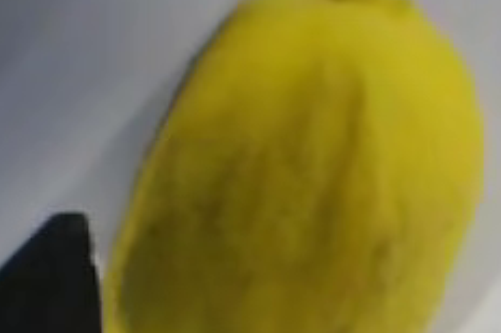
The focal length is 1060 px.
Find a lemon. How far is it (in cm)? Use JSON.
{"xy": [301, 228], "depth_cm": 11.9}
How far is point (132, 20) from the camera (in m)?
0.18
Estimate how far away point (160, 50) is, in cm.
17.6
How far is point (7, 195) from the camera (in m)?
0.18
